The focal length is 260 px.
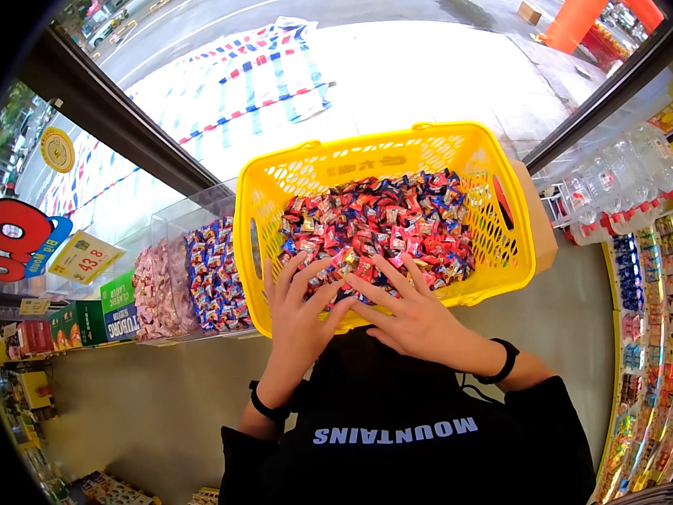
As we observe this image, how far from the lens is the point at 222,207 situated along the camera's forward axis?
59.7cm

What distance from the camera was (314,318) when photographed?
0.977 feet

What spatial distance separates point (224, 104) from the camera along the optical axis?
2013mm

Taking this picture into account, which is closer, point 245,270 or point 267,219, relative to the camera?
point 245,270

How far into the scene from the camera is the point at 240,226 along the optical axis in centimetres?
40.4

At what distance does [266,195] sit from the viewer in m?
0.486

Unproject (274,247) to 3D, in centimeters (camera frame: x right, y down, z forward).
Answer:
(-12.4, -1.1, 50.8)

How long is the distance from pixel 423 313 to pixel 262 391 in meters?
0.251

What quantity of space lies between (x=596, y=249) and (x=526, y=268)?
7.943 feet

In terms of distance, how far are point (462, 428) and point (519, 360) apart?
17.9 cm

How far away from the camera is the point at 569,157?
3.687 feet

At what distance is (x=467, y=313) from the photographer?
6.242 ft

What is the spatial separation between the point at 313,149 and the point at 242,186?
0.135 m

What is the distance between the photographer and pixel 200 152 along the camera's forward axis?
202.2cm

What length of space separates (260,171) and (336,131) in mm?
1536

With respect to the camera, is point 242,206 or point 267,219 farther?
point 267,219

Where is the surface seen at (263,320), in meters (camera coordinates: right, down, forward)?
(-0.114, 0.102, 0.377)

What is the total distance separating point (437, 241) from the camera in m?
0.520

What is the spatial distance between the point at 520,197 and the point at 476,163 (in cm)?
12.9

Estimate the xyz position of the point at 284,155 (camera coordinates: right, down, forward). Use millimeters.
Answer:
(-92, -166, 419)

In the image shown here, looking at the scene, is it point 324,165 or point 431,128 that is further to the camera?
point 324,165
